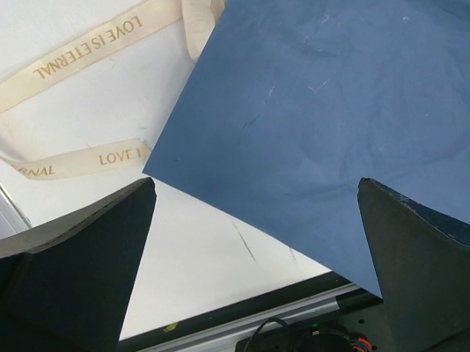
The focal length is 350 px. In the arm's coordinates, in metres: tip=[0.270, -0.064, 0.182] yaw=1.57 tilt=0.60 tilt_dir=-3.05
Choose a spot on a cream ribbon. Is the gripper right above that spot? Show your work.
Cream ribbon: pixel (164, 9)
Where the gripper would land: (266, 123)
Gap right in the image ≈ -0.086 m
Gap up in the image ≈ 0.097 m
Image right, in the arm's axes = (cos(yaw), sin(yaw)) = (cos(1.57), sin(1.57)) = (0.001, 1.000)
Image up, in the arm's axes = (-sin(yaw), cos(yaw)) = (-1.000, 0.001)
Move = gap right * image right + gap up * image up = -0.086 * (0.001, 1.000) + 0.097 * (-1.000, 0.001) = (-0.097, -0.086) m
Target = tip + move = (0.270, -0.064) + (-0.097, -0.086) = (0.173, -0.150) m
Distance to move = sqrt((-0.097)^2 + (-0.086)^2) = 0.130 m
Lined up (within 0.02 m)? 0.130 >= 0.02, so no
